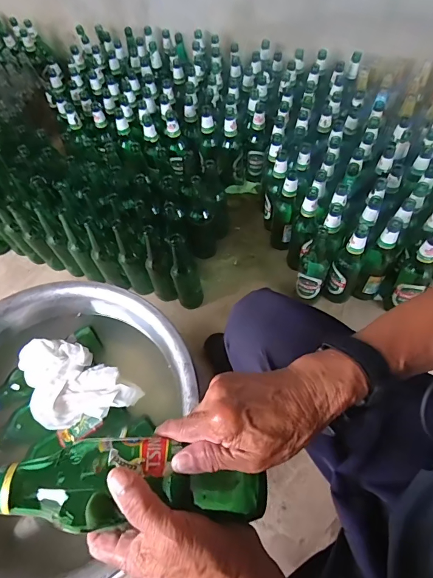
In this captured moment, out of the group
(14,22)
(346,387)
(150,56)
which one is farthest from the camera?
(14,22)

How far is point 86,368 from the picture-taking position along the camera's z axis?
651 millimetres

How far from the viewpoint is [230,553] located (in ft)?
0.87

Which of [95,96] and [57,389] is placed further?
[95,96]

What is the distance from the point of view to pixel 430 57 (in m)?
1.10

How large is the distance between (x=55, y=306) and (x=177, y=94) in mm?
940

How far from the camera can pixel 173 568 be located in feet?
0.83

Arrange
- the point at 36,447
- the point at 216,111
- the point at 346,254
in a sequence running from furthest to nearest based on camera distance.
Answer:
1. the point at 216,111
2. the point at 346,254
3. the point at 36,447

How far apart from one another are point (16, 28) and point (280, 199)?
134.8cm

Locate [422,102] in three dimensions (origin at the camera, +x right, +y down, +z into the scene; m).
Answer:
(0.695, -0.629, 1.268)

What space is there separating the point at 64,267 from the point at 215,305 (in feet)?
1.55

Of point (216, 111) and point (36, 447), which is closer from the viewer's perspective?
point (36, 447)

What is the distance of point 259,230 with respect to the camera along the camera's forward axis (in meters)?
1.19

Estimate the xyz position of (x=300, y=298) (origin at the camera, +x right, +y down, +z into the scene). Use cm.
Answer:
(21.8, 2.5, 97.8)

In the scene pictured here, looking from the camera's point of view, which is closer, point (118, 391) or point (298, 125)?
point (118, 391)

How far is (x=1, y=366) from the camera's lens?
27.41 inches

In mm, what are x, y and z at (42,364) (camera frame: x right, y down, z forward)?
(-297, 129, 644)

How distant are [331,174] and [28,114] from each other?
3.762 ft

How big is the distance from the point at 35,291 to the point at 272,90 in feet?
3.28

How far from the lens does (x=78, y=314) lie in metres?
0.72

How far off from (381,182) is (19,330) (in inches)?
33.55

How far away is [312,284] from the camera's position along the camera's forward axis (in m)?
0.91

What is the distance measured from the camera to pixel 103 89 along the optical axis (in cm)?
126.5
